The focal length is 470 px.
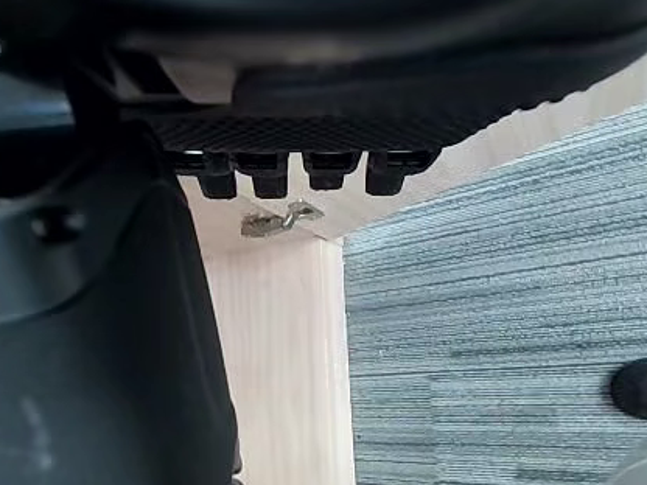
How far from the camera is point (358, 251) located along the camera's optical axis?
0.705m

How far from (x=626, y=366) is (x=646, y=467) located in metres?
0.372

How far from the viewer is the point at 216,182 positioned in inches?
4.67

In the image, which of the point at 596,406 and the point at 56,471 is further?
the point at 596,406

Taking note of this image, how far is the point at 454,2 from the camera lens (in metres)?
0.053

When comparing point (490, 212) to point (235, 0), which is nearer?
point (235, 0)

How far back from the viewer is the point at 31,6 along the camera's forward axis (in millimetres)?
49

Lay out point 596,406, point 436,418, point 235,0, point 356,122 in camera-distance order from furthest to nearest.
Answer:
point 436,418 > point 596,406 > point 356,122 > point 235,0

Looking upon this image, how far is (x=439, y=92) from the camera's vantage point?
6.6 cm

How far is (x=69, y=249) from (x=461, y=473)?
62.6 centimetres

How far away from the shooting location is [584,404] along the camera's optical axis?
524mm

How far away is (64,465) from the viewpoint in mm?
55

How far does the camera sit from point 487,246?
0.616 metres

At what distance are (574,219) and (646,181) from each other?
0.079m

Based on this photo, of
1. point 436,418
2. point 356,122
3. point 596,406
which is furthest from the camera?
point 436,418

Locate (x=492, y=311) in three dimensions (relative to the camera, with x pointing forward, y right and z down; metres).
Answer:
(0.595, 0.212, 0.088)

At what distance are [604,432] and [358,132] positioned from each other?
572mm

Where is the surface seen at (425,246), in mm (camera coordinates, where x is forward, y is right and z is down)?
(657, 139, 6)

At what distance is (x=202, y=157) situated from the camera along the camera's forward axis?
0.100 m

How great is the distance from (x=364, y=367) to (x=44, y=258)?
64.3 centimetres

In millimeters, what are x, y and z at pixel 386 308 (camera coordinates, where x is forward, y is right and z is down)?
(664, 88, 94)

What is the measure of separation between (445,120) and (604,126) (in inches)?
23.68

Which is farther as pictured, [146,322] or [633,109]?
[633,109]
